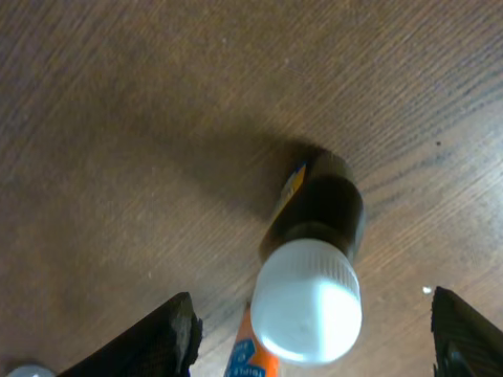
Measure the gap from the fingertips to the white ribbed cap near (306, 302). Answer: Roughly 1.1 centimetres
